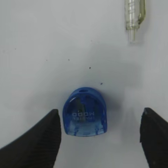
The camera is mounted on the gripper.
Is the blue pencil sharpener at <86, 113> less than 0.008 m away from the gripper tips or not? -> No
